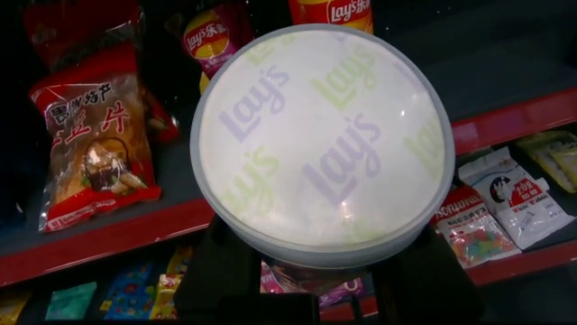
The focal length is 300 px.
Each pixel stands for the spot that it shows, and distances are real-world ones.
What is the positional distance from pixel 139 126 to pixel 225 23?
214 mm

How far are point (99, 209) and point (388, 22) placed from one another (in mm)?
593

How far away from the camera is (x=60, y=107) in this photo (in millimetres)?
459

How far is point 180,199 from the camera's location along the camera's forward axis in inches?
15.00

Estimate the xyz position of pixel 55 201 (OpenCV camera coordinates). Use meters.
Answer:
(-0.337, 0.048, 0.416)

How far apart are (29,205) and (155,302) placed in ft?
1.349

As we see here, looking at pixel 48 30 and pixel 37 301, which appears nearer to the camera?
pixel 48 30

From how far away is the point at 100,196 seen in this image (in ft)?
1.326

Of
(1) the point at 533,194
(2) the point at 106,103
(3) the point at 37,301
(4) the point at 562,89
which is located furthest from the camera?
(3) the point at 37,301

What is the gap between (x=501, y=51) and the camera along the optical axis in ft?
1.394

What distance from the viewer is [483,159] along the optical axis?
720mm

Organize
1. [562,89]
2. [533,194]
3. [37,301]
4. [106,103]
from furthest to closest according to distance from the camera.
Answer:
[37,301], [533,194], [106,103], [562,89]

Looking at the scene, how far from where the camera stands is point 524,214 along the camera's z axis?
0.634m

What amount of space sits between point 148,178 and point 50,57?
12.84 inches

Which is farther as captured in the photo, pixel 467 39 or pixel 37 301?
pixel 37 301

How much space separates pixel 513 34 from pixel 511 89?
0.166 m

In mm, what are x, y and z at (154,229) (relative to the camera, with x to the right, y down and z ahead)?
(-179, 82, 387)

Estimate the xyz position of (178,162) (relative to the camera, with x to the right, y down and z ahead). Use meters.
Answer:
(-0.169, -0.009, 0.448)

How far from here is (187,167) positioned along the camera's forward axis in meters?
0.430

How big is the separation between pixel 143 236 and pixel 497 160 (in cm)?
78.8

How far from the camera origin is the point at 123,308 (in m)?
0.781

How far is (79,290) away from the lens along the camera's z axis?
2.742 feet

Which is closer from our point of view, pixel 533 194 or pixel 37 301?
pixel 533 194
